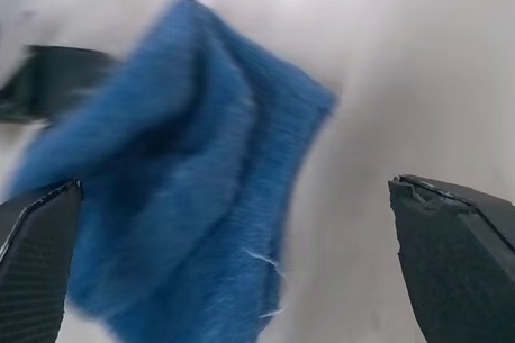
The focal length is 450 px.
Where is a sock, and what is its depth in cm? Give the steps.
Position in the image: (189, 204)
Edge pixels: (92, 316), (272, 56)
Apparent span = sqrt((272 - 92)^2 + (316 - 56)^2) = 316 px
Real span: about 8.6 cm
Distance = focal length * real span / apparent span = 450 * 8.6 / 316 = 12.2 cm
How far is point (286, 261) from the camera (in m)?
0.123
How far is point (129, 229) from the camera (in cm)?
11.0
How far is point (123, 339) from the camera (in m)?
0.113
